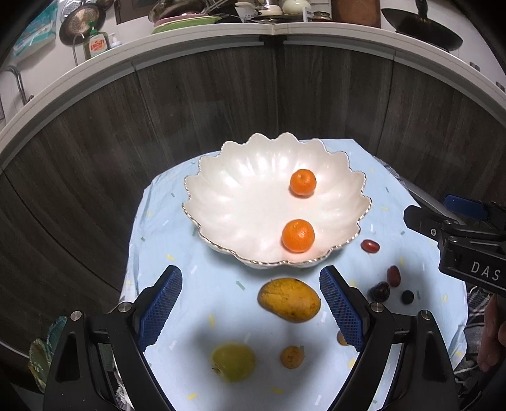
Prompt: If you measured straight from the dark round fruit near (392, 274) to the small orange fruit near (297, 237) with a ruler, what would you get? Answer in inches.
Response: 6.0 inches

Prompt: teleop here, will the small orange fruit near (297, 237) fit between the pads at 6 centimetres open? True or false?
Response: true

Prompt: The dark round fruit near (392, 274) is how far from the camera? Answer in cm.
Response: 21.0 centimetres

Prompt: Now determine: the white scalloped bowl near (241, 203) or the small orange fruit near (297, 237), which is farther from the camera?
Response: the white scalloped bowl

